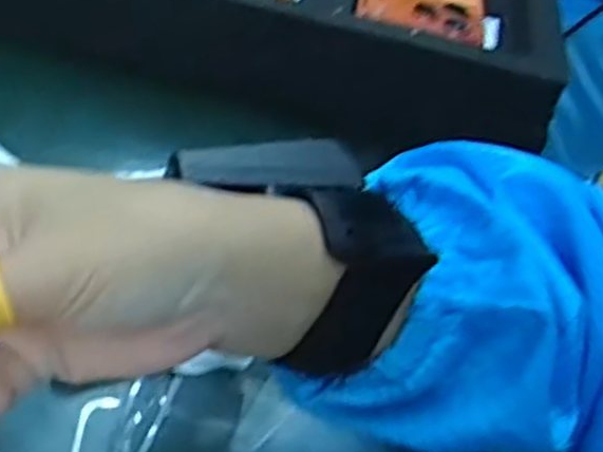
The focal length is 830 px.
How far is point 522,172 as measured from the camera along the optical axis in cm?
26.7

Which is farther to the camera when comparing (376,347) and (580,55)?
(580,55)

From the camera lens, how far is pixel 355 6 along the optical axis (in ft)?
1.66

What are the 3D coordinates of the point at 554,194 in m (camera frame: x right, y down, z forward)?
(0.075, -0.010, 0.265)

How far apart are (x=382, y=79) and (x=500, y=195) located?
0.667 ft

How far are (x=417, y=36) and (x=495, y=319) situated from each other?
254mm

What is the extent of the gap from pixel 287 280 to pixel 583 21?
71.8 cm

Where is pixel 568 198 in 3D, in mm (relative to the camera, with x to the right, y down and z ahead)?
(79, -9, 265)

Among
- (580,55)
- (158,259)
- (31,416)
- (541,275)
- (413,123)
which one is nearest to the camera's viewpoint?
(158,259)

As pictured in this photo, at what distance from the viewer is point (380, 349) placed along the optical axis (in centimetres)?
25.3

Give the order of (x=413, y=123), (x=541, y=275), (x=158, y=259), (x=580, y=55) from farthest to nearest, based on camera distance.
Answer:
(x=580, y=55)
(x=413, y=123)
(x=541, y=275)
(x=158, y=259)

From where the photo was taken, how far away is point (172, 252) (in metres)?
0.20

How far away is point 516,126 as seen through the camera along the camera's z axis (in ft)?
1.54

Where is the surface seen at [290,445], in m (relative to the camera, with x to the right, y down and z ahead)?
(-0.006, 0.086, 0.333)

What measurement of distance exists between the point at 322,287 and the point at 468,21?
322 millimetres

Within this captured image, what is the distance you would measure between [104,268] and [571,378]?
149 mm

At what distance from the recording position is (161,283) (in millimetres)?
205

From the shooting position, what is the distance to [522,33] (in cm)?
52.0

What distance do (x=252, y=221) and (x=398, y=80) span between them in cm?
24.7

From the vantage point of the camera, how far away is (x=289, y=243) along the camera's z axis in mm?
232

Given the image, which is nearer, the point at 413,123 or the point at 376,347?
the point at 376,347

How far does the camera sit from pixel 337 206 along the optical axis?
245 millimetres

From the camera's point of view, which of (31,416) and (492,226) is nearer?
(492,226)
